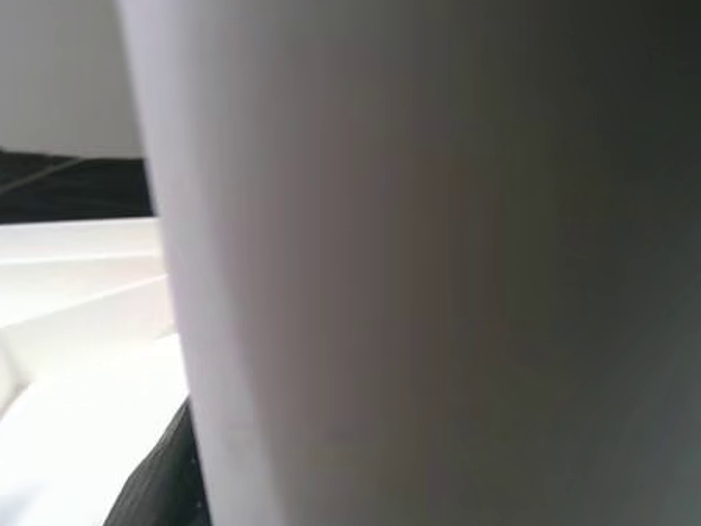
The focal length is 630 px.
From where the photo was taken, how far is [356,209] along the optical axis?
49mm

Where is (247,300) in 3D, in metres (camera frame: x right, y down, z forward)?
(-0.009, 0.003, 0.056)

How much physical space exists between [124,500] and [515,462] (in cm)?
4.3

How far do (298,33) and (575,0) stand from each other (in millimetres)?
19

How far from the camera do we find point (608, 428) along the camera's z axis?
0.170 feet

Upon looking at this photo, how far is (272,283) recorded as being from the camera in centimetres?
5.4

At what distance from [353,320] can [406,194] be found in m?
0.011

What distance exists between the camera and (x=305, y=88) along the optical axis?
4.8 cm

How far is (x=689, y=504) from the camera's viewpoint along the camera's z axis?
2.19 inches

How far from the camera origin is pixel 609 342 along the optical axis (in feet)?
0.162

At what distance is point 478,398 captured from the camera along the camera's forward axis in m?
0.052

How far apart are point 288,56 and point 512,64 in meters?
0.016

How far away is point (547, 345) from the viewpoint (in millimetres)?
50

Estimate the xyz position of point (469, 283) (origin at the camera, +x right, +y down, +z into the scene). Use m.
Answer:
(0.009, 0.002, 0.049)

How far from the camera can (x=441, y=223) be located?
0.048 m

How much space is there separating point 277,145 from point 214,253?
0.012 metres

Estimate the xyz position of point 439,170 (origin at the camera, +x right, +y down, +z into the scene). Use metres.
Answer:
(0.007, -0.007, 0.047)

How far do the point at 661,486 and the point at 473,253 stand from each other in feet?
0.091
